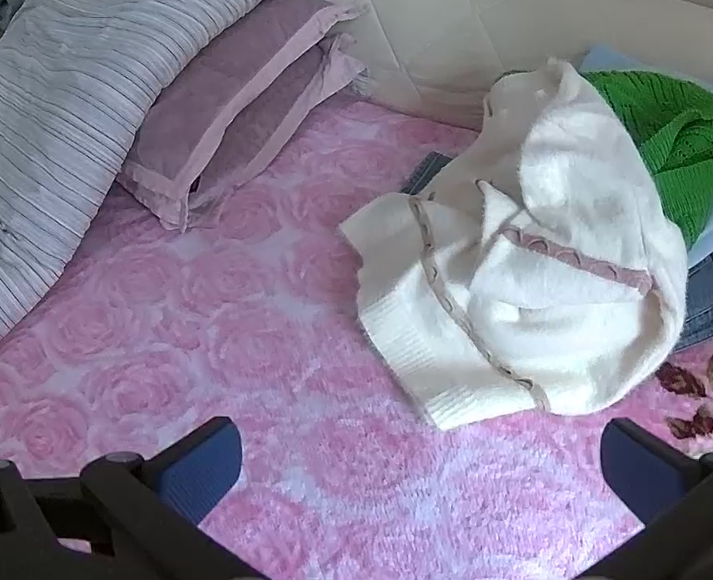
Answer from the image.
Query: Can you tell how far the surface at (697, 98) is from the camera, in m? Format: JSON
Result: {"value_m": 0.575}
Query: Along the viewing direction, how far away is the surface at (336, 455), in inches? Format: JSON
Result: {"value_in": 23.6}
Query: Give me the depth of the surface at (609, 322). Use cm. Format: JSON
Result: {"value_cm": 53.9}
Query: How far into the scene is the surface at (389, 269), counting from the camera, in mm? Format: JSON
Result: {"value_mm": 667}
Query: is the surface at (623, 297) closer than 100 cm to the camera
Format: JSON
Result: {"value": true}
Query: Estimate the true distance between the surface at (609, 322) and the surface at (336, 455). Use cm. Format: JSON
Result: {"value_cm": 30.8}
